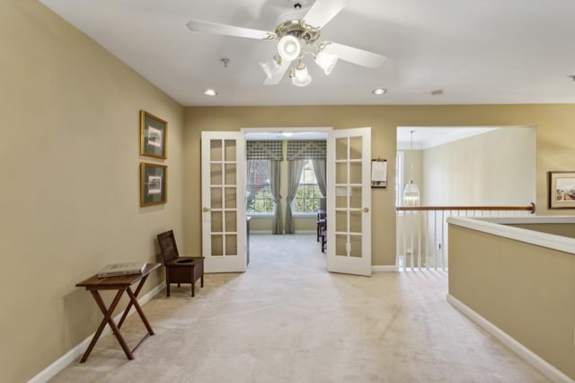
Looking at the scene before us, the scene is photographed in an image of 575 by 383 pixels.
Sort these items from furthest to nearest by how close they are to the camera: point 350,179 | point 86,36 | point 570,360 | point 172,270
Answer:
point 350,179, point 172,270, point 86,36, point 570,360

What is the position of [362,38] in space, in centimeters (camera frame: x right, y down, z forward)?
(59, -121, 214)

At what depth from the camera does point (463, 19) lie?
6.23 ft

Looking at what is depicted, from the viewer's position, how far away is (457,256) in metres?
2.78

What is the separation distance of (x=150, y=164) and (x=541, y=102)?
17.1ft

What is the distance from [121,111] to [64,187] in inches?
38.5

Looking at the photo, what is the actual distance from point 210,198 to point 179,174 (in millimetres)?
542

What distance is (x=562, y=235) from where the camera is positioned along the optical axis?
282cm

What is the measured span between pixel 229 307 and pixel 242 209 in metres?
1.46

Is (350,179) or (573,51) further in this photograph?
(350,179)

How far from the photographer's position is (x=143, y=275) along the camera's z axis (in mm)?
2080

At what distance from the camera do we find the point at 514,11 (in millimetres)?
1806

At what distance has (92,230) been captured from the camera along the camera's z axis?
2.17 meters

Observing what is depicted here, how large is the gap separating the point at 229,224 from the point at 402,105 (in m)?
3.05

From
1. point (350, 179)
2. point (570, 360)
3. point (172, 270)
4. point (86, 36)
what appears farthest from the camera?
point (350, 179)

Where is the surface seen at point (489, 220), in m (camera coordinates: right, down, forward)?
(2.11, 0.31, 2.83)

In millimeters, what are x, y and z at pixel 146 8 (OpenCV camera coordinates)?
(-931, -1211, 1791)

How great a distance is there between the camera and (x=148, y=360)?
77.5 inches

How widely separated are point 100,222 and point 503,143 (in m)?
5.73

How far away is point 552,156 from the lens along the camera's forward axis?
12.6 ft

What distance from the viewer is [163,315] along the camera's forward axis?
8.71 feet

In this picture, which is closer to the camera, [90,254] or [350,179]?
[90,254]

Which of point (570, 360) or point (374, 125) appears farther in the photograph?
point (374, 125)
